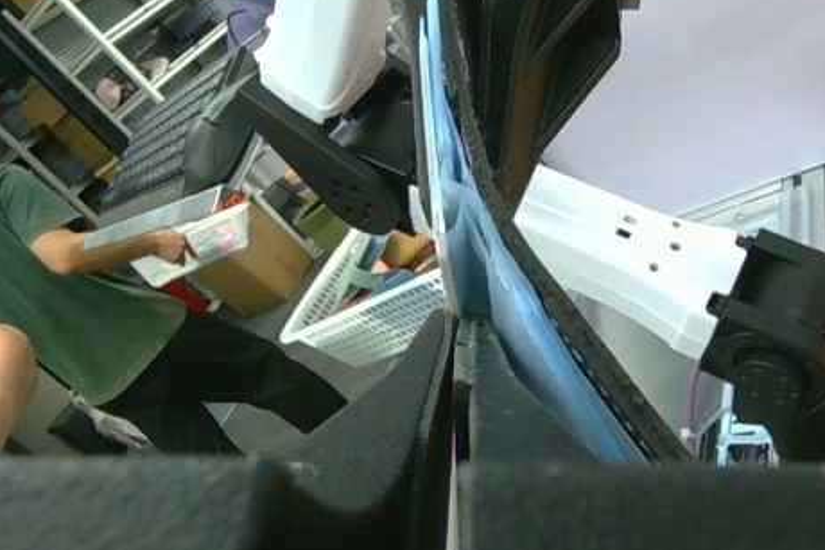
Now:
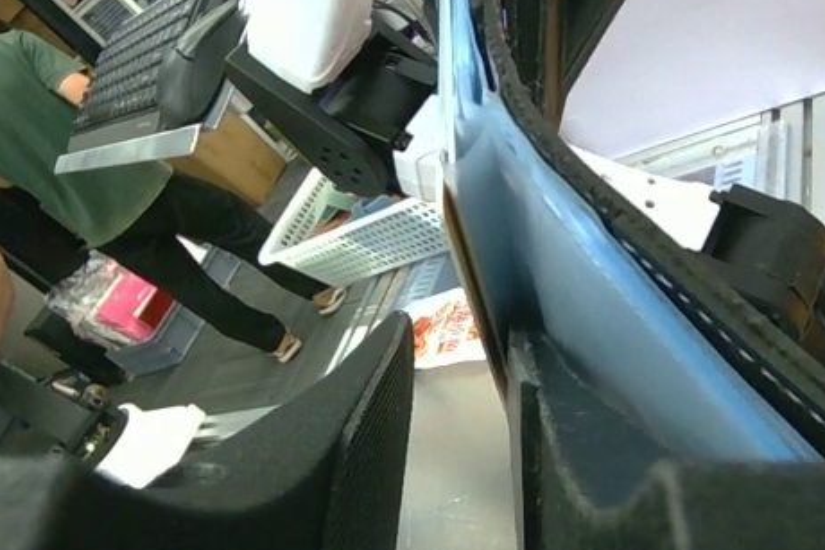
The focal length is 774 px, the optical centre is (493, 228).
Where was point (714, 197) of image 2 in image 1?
[741, 242]
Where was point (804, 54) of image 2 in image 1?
[822, 119]
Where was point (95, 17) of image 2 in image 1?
[134, 120]
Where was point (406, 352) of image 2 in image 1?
moved
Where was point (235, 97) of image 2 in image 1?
[258, 161]
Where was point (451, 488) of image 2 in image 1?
out of view
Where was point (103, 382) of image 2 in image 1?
hidden
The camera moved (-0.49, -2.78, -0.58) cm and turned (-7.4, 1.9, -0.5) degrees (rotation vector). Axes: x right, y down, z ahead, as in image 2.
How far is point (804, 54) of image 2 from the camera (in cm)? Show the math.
In image 1: (822, 119)
Lens distortion: small
With the camera's turn undone = (822, 119) rotated by (7.4, -1.9, 0.5) degrees = (802, 20)
Disparity in y = 20 - 54 = -34 px
Pixels from centre = 20 - 228 = -208 px
Depth = (focal length * move down - pixels from centre * move ahead) / disparity = (774 * (-2.78) - (-208) * (-0.58)) / (-34) = (-2151.72 - 120.64) / (-34) = -2272.36 / (-34) = 66.8 cm
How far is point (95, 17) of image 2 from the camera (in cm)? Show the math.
In image 1: (134, 120)
Lens distortion: small
With the camera's turn undone = (134, 120) rotated by (7.4, -1.9, 0.5) degrees = (93, 9)
Disparity in y = 9 - 17 = -8 px, too small to triangulate
Depth by eye ~ 394.6 cm
